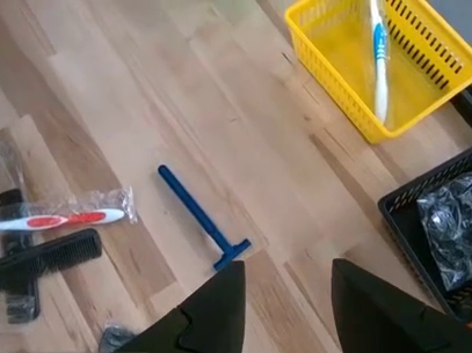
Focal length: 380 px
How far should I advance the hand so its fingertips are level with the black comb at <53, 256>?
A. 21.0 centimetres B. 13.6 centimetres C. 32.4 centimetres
A.
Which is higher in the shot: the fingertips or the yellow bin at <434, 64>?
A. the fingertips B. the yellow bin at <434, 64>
B.
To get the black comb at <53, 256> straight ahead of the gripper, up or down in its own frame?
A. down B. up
A.
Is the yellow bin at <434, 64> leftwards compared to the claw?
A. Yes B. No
B.
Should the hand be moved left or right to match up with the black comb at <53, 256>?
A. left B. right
A.
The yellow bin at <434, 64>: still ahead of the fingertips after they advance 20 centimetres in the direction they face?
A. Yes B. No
A.
